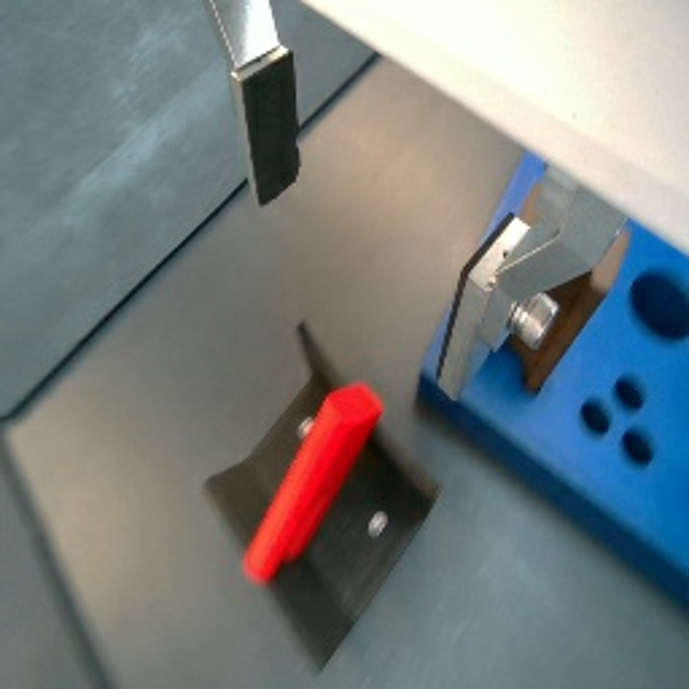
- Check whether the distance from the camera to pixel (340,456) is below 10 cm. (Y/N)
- N
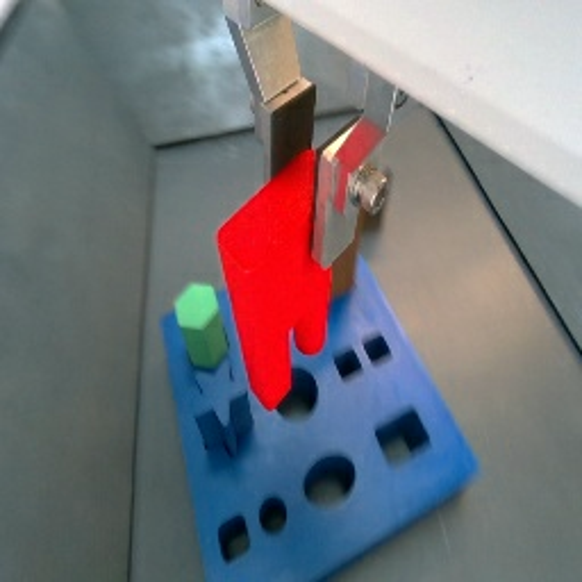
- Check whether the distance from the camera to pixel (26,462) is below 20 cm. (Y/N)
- N
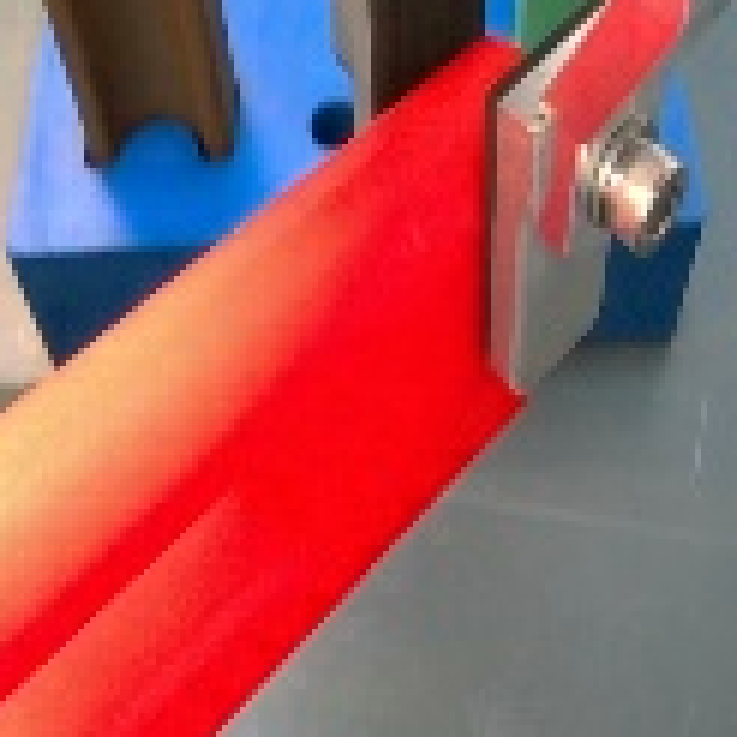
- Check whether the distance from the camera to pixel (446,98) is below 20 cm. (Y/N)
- Y
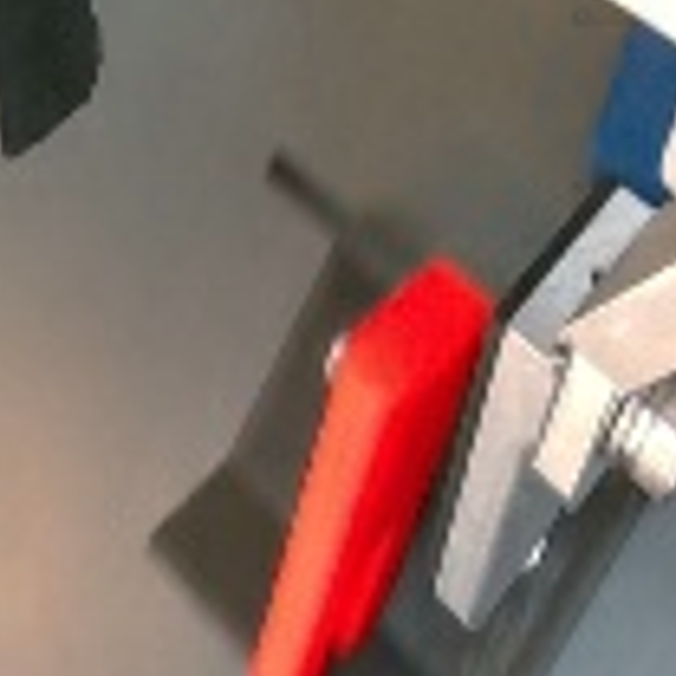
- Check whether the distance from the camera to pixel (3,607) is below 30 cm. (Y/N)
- N
